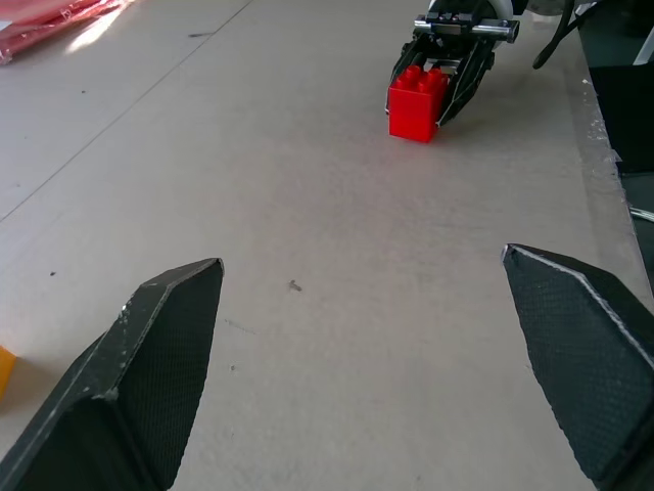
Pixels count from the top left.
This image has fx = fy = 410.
camera distance: point (x=280, y=108) less than point (x=137, y=210)?
[A] No
[B] Yes
A

I want to know how far point (x=584, y=434) is from the camera.
[A] 42 millimetres
[B] 71 millimetres
B

i need the depth for point (x=20, y=18)
[A] 139 millimetres
[B] 295 millimetres
[C] 203 millimetres
[D] 429 millimetres
D

What is the depth value of point (x=201, y=221)?
[A] 399 millimetres
[B] 641 millimetres
[C] 248 millimetres
[D] 155 millimetres
C

Point (x=201, y=221) is how far from point (x=280, y=108)?
[A] 138 millimetres
[B] 86 millimetres
[C] 222 millimetres
[D] 356 millimetres
A

Could you estimate how far point (x=344, y=163) is from the camera?
[A] 176 millimetres
[B] 282 millimetres
[C] 110 millimetres
B

